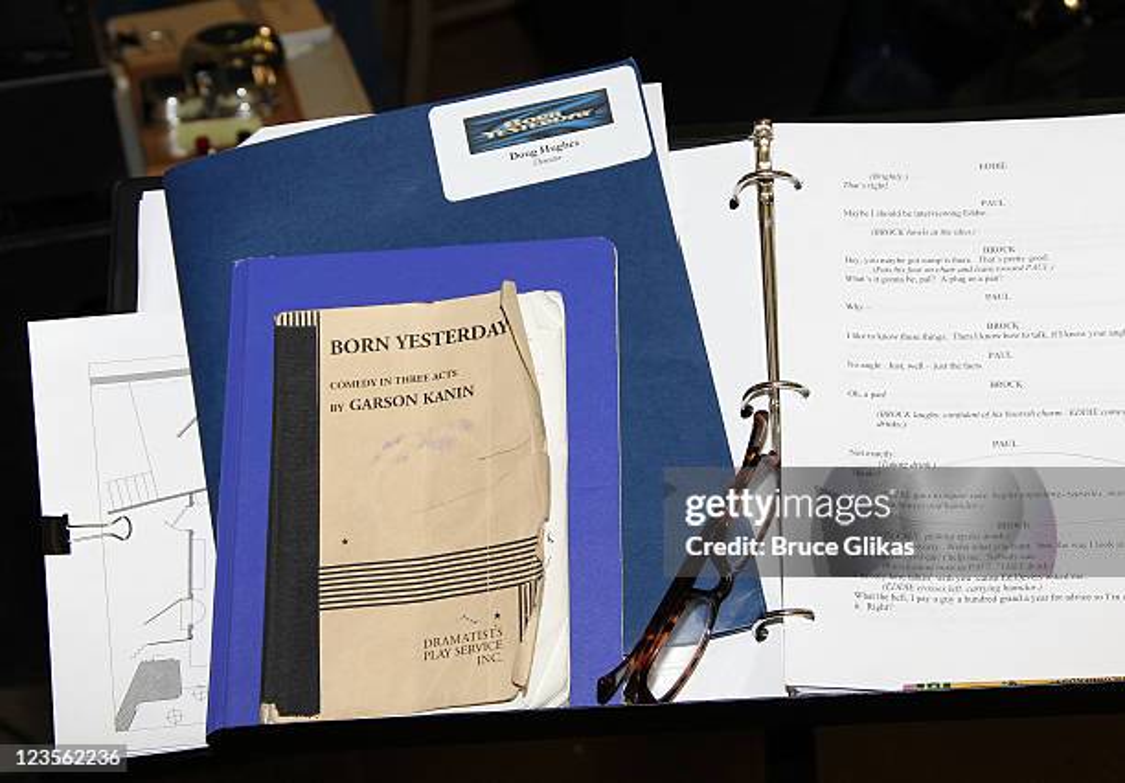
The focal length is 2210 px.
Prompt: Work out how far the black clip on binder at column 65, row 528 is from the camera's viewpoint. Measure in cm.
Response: approx. 107.5 cm

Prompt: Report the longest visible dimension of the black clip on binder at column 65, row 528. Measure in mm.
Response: approx. 43 mm

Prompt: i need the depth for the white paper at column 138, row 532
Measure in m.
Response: approx. 1.078 m

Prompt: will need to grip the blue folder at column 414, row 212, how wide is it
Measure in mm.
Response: approx. 283 mm

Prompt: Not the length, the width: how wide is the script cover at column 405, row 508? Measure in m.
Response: approx. 0.127 m

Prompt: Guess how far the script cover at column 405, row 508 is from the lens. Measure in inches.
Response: approx. 40.3 in

